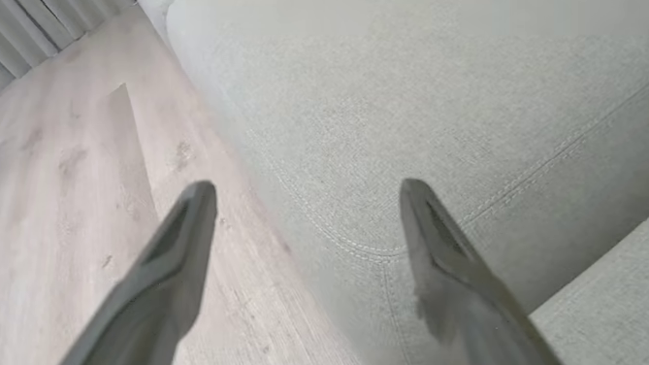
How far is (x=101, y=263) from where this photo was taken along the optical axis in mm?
1106

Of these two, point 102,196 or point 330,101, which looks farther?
point 102,196

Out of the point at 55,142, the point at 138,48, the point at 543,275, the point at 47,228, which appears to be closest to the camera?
the point at 543,275

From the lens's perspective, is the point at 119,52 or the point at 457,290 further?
the point at 119,52

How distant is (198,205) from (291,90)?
471 millimetres

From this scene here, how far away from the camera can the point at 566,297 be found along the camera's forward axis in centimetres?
27.6

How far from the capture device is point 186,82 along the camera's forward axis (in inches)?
64.97

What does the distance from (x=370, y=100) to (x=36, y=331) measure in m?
0.98

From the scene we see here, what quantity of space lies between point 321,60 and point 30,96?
2444mm

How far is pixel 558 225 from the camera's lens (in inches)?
14.65

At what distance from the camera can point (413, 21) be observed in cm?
52.4

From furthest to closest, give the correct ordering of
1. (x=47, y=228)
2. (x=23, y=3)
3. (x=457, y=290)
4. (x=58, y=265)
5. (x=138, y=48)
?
(x=23, y=3), (x=138, y=48), (x=47, y=228), (x=58, y=265), (x=457, y=290)

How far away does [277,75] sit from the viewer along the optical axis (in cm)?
59.4

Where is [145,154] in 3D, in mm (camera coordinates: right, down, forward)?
(-535, -83, 1397)

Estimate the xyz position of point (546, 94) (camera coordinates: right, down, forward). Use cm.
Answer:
(18.4, -7.3, 39.5)

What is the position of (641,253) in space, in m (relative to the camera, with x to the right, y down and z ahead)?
(0.174, 0.039, 0.265)

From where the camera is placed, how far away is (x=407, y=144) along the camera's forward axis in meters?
0.41

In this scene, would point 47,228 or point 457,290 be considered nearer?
point 457,290

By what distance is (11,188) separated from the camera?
1.66 m

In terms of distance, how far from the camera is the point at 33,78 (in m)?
2.69

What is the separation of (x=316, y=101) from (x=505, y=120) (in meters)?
0.20

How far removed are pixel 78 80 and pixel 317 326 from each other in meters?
2.05
